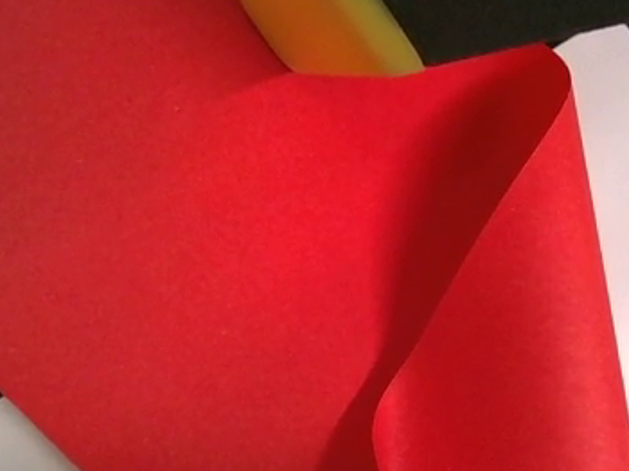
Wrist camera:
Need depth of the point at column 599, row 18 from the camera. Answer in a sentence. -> The distance from the camera to the point at column 599, row 18 is 0.070 meters.
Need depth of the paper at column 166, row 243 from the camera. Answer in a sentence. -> The distance from the camera to the paper at column 166, row 243 is 0.102 meters.
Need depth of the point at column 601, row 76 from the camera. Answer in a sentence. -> The distance from the camera to the point at column 601, row 76 is 0.132 meters.
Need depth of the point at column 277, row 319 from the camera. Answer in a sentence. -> The distance from the camera to the point at column 277, row 319 is 0.102 meters.
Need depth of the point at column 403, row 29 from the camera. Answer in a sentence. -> The distance from the camera to the point at column 403, row 29 is 0.080 meters.
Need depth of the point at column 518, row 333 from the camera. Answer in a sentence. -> The distance from the camera to the point at column 518, row 333 is 0.103 meters.
